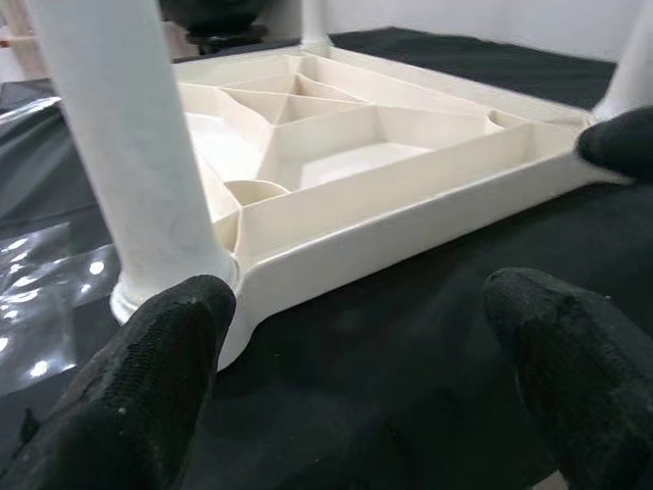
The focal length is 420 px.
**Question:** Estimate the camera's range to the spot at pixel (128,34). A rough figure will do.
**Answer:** 5 inches.

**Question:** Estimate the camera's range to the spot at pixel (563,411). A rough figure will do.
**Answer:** 3 inches.

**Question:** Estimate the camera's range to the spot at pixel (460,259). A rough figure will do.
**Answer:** 9 inches.

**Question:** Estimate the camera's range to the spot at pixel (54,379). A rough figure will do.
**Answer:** 7 inches.

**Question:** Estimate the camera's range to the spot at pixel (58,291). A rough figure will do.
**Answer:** 9 inches.

